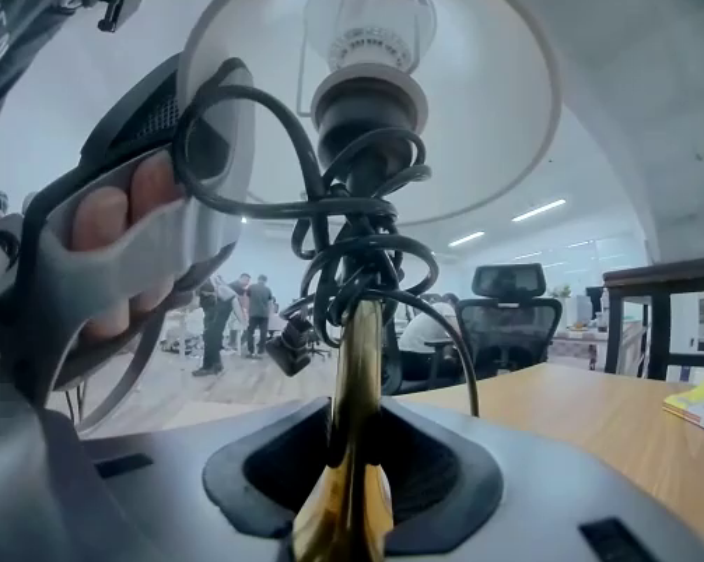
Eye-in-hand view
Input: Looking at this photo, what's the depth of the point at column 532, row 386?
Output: Approx. 30.7 cm
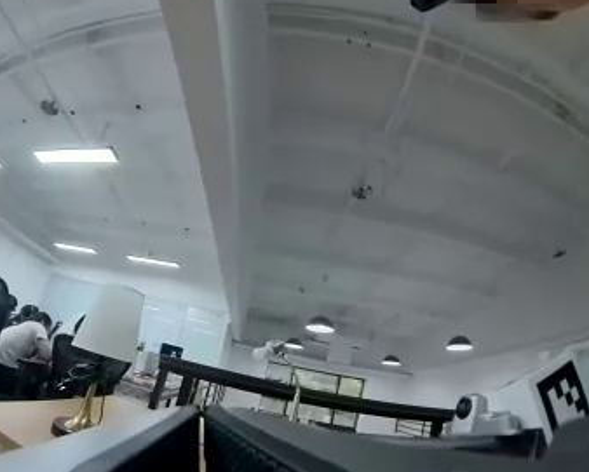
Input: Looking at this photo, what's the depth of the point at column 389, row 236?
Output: Approx. 460.0 cm
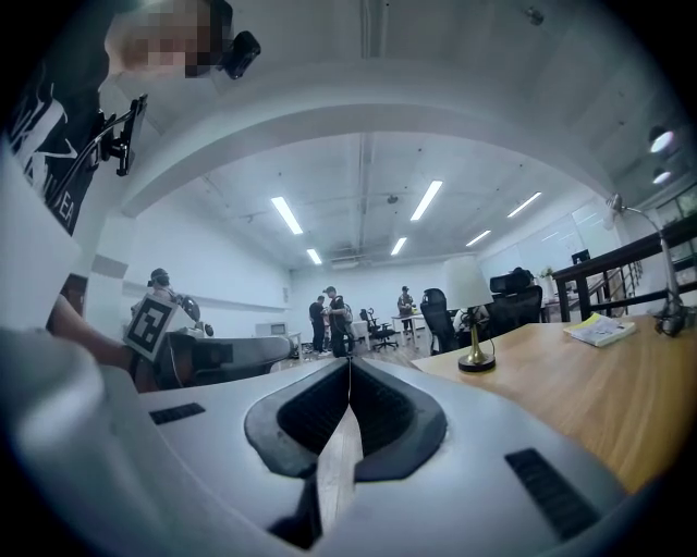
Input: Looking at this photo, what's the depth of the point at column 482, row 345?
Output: Approx. 62.5 cm
